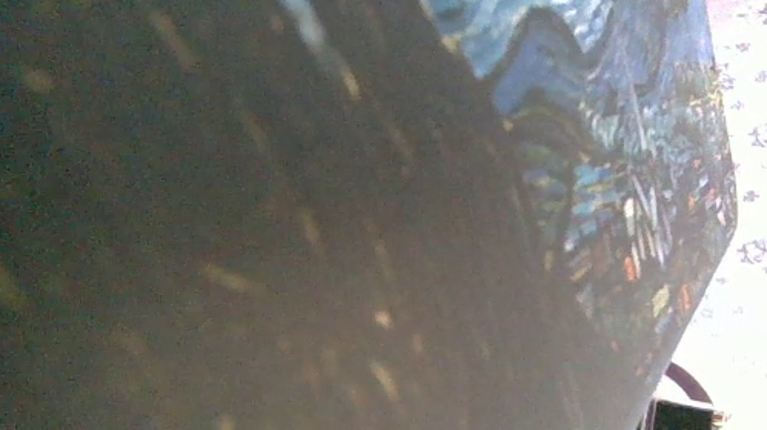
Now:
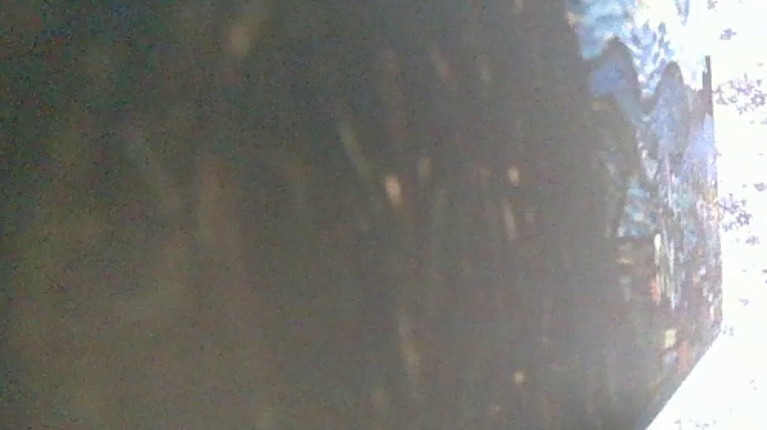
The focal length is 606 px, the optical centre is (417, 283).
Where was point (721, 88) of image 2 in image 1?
hidden
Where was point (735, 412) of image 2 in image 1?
out of view
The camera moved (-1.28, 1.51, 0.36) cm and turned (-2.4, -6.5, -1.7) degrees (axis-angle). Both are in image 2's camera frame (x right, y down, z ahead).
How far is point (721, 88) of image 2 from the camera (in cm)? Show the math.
Match in image 1: hidden, so can't triangulate
Depth ≈ 59.7 cm
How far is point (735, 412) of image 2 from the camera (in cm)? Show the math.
Match in image 1: out of view, so can't triangulate
Depth ≈ 62.7 cm
